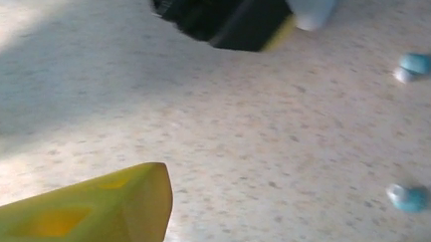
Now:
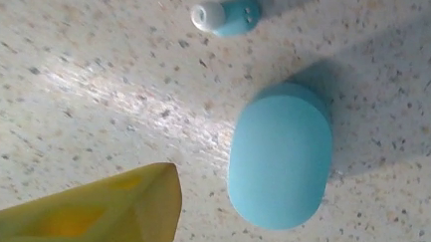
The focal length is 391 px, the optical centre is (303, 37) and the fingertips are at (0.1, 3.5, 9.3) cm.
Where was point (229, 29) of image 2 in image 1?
[406, 206]
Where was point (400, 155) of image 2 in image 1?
out of view
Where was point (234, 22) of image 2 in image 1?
[410, 203]
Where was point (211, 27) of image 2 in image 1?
[397, 200]
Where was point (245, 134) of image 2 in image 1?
out of view
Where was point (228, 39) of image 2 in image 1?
[398, 213]
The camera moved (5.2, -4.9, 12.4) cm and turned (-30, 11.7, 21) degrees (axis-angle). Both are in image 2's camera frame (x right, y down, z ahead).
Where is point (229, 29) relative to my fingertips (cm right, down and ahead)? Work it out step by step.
In image 1: (406, 206)
Lens distortion: small
Corrected for the turn = (406, 206) rotated by (30, -11.7, -21) degrees = (333, -36)
Parallax in x = 333 - 229 = 104 px
Pixels from centre = 333 - 303 = 30 px
Depth = (focal length × move right - pixels from centre × move ahead) / parallax = (391 × 5.2 - 30 × 12.4) / 104 = (2033.2 - 372) / 104 = 1661.2 / 104 = 16.0 cm
Right of the camera = (x - centre x) × depth / focal length = (229 - 303) × 16.0 / 391 = -3.0 cm
Down from the camera = (y - centre y) × depth / focal length = (29 - 37) × 16.0 / 391 = -0.3 cm
Offset = (right, down, depth) - fingertips = (-3.0, -0.3, 16.0) - (0.1, 3.5, 9.3) = (-3.1, -3.8, 6.7) cm
Would the fingertips close on that exact spot? no
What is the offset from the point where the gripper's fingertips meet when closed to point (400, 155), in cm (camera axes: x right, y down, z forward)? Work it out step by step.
In image 1: out of view, so can't triangulate
Depth ≈ 17.8 cm
Right of the camera = (x - centre x) × depth / focal length = (400 - 303) × 17.8 / 391 = 4.4 cm
Down from the camera = (y - centre y) × depth / focal length = (155 - 37) × 17.8 / 391 = 5.4 cm
Offset = (right, down, depth) - fingertips = (4.4, 5.4, 17.8) - (0.1, 3.5, 9.3) = (4.3, 1.9, 8.5) cm
Would the fingertips close on that exact spot? no
